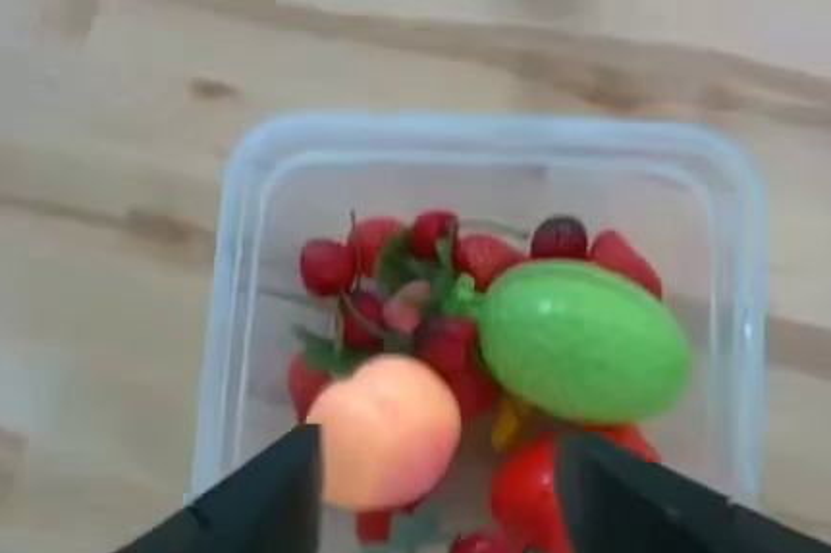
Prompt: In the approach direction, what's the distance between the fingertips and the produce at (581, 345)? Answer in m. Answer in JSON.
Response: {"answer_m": 0.090}

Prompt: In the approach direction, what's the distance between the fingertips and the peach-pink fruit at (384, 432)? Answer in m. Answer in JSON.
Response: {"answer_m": 0.084}

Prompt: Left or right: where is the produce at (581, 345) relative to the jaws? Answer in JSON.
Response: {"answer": "right"}

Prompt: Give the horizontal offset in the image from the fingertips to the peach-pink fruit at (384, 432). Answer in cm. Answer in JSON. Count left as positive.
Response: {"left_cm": 1.4}

